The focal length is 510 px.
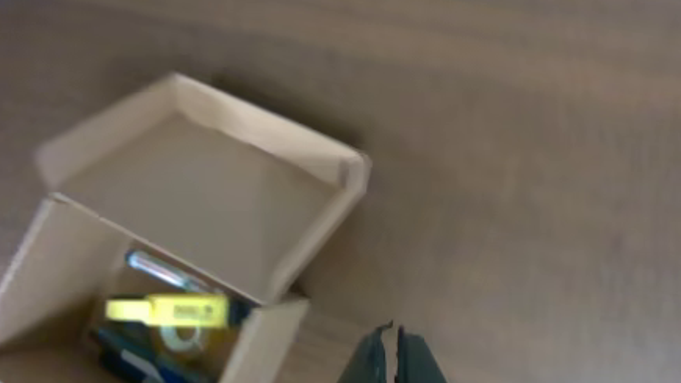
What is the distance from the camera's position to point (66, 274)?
0.444 m

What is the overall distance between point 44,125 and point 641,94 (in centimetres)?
56.2

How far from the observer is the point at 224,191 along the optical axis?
16.83 inches

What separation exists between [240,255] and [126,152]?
5.97 inches

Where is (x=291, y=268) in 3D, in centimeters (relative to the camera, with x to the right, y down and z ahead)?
(-3.3, 5.4, 37.0)

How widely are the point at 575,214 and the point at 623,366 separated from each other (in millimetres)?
119

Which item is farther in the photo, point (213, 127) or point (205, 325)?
point (213, 127)

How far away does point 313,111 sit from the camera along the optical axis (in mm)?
463

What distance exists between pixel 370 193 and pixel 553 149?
158 millimetres

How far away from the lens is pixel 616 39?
1.313ft

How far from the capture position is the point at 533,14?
1.384ft

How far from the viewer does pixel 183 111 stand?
49.5 cm

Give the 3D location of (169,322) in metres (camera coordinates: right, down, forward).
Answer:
(-0.138, 0.108, 0.438)

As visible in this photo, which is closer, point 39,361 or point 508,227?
point 508,227

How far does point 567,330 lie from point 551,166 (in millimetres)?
130

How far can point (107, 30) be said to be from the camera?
1.764ft

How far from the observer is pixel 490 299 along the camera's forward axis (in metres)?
0.399

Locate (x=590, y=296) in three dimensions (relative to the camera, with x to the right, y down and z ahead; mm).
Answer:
(195, 82, 379)

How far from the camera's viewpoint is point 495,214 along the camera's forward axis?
40.7cm

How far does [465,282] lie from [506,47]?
204mm

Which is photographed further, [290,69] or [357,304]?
[290,69]
